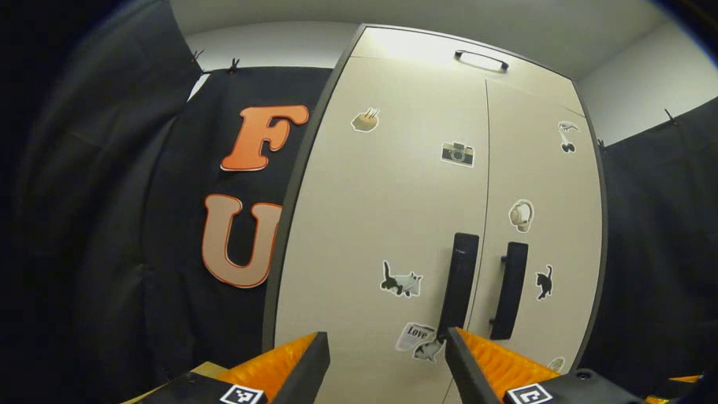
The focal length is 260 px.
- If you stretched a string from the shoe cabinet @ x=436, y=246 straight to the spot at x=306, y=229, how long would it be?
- The shoe cabinet @ x=436, y=246 and the spot at x=306, y=229 are 6.6 inches apart.
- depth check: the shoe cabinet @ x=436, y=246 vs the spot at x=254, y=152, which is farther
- Given the shoe cabinet @ x=436, y=246 and the spot at x=254, y=152, the farther one from the lens is the spot at x=254, y=152.
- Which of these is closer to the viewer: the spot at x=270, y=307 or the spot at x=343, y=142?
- Comparing how far the spot at x=270, y=307 and the spot at x=343, y=142 are from the camera, the nearer is the spot at x=270, y=307.
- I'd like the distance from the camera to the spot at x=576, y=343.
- Seen from the camera, the spot at x=576, y=343 lies at a depth of 9.2 inches.
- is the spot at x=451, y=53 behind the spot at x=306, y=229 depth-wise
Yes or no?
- yes
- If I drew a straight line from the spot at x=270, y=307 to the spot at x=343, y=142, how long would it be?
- The estimated distance from the spot at x=343, y=142 to the spot at x=270, y=307 is 10.8 inches.
